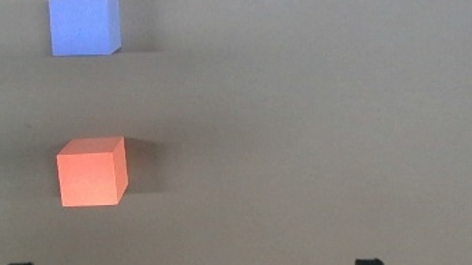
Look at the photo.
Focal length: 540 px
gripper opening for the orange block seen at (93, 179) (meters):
0.075
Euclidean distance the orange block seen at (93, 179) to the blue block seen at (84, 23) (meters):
0.169
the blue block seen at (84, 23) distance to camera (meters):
0.554
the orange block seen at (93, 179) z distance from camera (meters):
0.584
